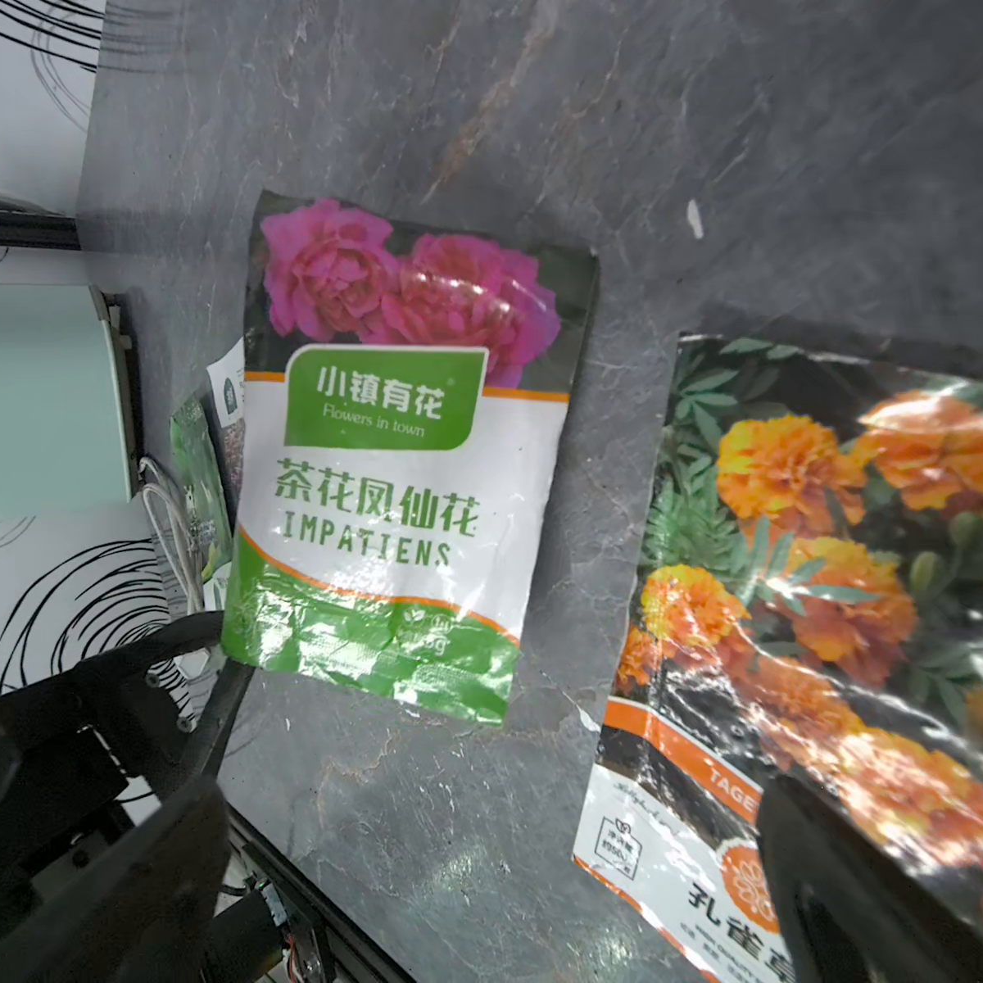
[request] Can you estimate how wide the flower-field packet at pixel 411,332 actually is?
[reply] Around 9.9 cm across.
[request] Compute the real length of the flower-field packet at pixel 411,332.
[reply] Somewhere around 14.0 cm.
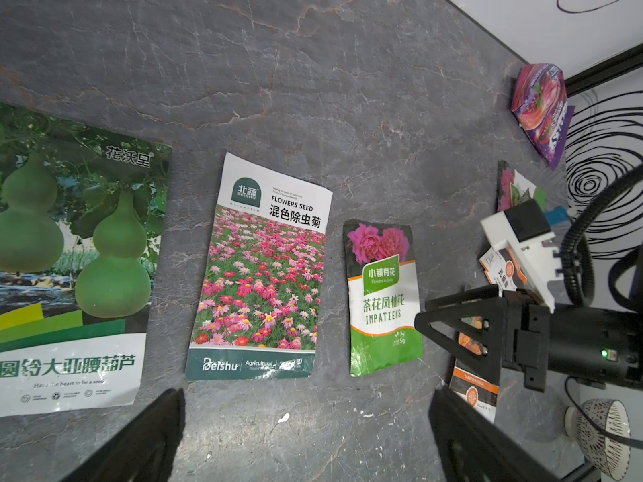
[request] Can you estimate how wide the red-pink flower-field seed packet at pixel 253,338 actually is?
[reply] Around 10.5 cm across.
